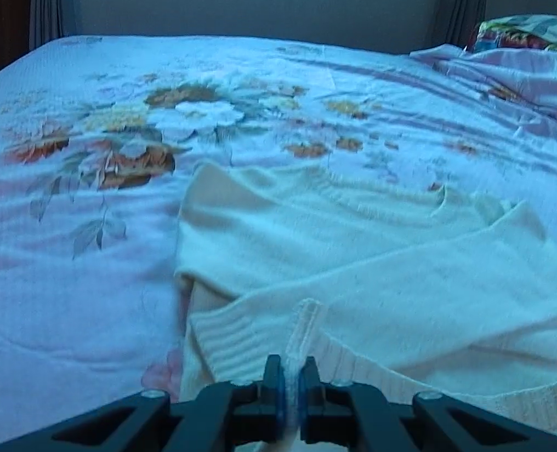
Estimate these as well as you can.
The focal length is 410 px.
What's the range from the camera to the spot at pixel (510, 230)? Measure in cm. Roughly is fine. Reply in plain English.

40cm from the camera.

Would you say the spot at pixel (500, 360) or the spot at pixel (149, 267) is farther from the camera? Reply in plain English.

I'd go with the spot at pixel (149, 267).

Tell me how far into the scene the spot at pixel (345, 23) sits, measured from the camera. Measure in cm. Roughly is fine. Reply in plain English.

Estimated at 171cm.

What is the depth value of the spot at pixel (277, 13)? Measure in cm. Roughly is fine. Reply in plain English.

167cm or so.

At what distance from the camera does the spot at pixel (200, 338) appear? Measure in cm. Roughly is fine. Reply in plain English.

About 24cm.

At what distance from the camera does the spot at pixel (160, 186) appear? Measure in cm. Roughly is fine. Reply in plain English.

Around 41cm.

